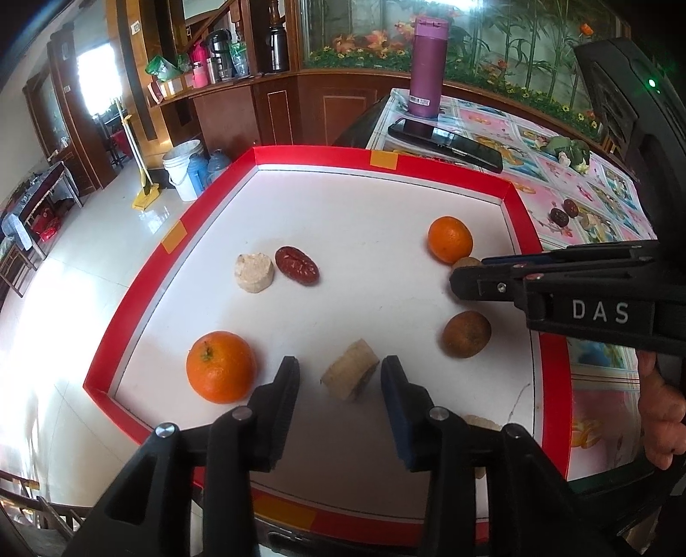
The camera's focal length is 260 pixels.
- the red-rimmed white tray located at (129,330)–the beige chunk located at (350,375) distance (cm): 14.5
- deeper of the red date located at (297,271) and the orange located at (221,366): red date
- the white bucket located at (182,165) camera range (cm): 128.4
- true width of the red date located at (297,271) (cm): 1.6
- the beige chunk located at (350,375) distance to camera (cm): 10.8
